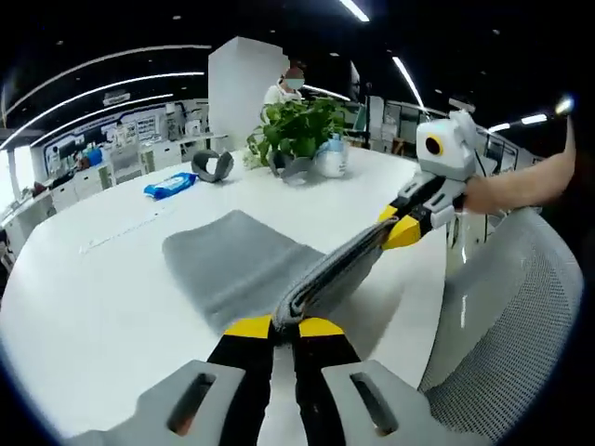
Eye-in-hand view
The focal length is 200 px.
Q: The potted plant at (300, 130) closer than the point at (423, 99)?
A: yes
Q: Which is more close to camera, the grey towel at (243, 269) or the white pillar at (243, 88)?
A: grey towel
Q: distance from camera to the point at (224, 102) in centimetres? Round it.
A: 284
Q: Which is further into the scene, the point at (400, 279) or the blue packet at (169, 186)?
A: blue packet at (169, 186)
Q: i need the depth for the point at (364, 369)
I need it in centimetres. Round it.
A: 5
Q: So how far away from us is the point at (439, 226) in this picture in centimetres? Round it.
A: 17
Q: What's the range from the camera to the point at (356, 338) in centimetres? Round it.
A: 18
